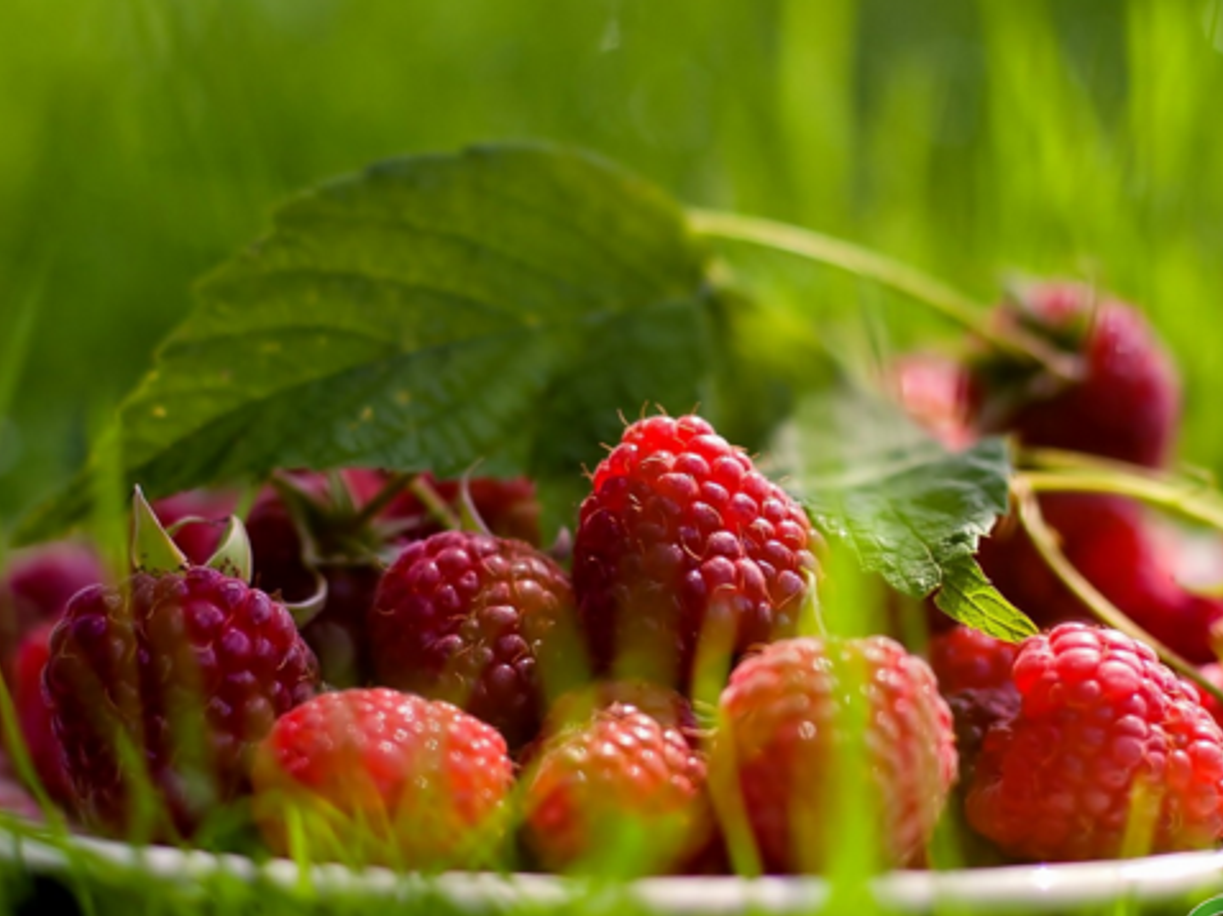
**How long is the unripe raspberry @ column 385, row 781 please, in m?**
0.019 metres

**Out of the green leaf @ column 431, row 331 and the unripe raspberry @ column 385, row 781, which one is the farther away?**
the green leaf

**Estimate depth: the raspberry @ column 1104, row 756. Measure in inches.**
7.3 inches

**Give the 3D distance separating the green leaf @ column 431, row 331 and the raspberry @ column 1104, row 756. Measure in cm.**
8.1 centimetres

